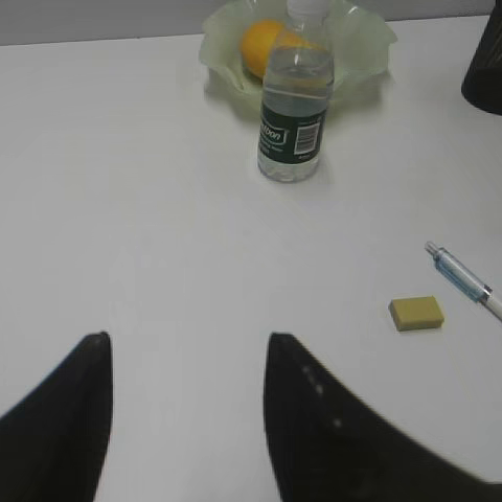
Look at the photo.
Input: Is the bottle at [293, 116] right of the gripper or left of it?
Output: right
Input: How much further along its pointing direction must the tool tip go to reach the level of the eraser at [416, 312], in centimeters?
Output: 23.7cm
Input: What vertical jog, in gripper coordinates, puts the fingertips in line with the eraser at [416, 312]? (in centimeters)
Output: down 11.5cm
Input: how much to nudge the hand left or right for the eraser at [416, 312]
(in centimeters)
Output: right 17.3cm
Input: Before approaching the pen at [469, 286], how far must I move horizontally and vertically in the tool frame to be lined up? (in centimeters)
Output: right 22.1cm, down 10.5cm
